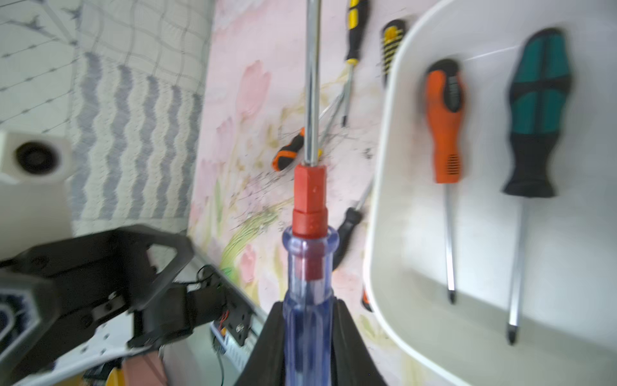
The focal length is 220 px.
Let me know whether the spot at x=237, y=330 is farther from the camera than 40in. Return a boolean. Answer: false
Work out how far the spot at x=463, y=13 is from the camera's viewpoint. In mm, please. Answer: 158mm
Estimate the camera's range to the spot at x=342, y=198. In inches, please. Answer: 11.1in
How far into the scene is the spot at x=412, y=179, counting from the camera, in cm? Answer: 21.4cm
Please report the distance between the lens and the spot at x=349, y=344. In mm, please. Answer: 67mm
